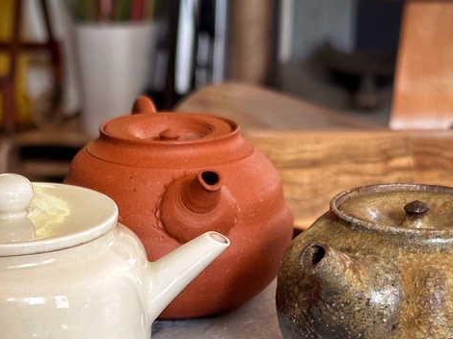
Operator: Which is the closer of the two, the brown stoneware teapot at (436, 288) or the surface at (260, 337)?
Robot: the brown stoneware teapot at (436, 288)
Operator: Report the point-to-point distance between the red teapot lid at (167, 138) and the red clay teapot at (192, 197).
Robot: roughly 4.5 centimetres
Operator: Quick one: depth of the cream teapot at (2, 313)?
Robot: roughly 49.4 centimetres
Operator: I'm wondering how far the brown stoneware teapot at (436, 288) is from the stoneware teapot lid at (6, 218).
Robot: roughly 16.1 centimetres
